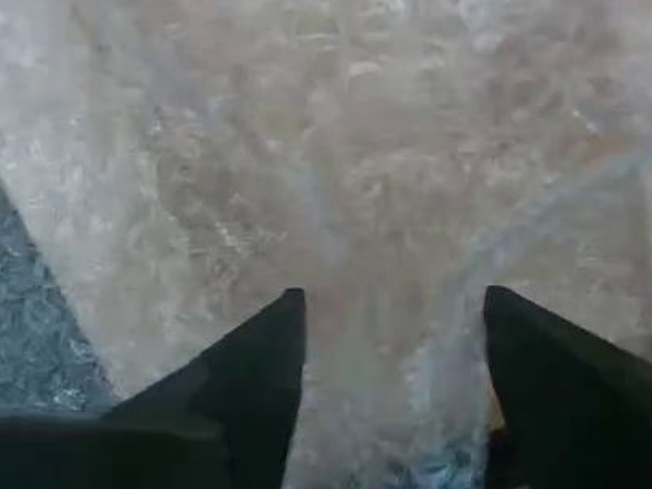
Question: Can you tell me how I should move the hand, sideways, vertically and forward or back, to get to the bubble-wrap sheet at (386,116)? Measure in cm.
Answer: 0.1 cm left, 3.5 cm up and 2.6 cm forward

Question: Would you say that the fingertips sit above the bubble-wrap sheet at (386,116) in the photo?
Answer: no

